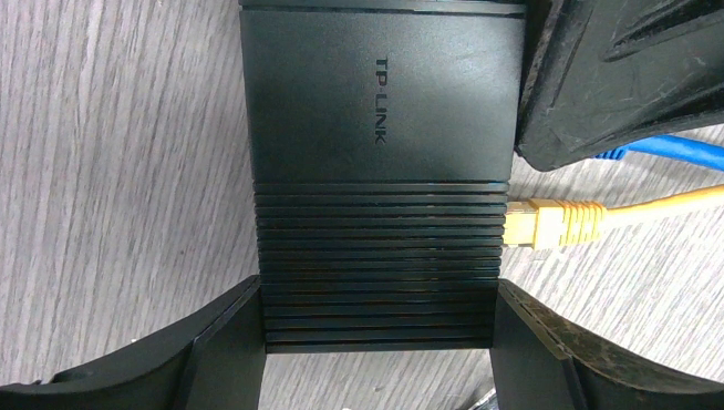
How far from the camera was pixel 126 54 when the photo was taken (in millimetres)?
133

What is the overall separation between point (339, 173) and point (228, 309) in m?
0.042

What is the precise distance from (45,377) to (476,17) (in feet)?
0.582

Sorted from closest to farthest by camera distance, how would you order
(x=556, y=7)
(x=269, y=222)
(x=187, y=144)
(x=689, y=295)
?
1. (x=556, y=7)
2. (x=269, y=222)
3. (x=187, y=144)
4. (x=689, y=295)

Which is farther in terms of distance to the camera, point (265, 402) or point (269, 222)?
point (265, 402)

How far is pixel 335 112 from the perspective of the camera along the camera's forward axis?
11.2cm

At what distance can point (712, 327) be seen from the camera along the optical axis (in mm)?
170

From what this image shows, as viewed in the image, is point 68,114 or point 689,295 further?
point 689,295

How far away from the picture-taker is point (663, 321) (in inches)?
6.62

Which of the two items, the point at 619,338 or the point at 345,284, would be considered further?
the point at 619,338

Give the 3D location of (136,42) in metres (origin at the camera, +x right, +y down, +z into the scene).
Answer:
(-0.060, -0.043, 0.132)

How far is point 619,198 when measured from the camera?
0.498ft

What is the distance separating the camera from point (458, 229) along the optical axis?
0.122m

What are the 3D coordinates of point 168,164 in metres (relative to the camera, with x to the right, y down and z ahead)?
(-0.056, -0.012, 0.143)

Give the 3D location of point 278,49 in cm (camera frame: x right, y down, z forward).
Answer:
(-1.8, -3.4, 10.7)

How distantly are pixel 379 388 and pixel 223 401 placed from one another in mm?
84

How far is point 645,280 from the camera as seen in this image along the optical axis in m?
0.162

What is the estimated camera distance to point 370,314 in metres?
0.129

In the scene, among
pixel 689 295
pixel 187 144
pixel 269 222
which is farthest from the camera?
pixel 689 295

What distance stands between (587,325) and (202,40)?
0.513 ft

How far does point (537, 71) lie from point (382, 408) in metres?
0.131

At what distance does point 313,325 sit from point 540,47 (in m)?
0.089

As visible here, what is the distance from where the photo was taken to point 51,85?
0.443 ft
